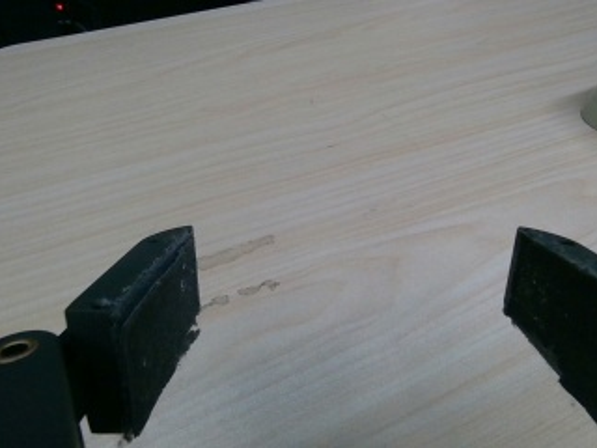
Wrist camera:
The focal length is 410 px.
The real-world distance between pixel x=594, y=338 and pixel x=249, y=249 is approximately 0.153 m.
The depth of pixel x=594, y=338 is 0.072 m.
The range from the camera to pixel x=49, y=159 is 0.261 m.
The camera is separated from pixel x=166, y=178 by 0.242 m.
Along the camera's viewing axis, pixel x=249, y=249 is 0.203 m out.
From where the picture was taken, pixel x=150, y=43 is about 0.358 m away.
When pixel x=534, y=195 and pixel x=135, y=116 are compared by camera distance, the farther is pixel x=135, y=116.
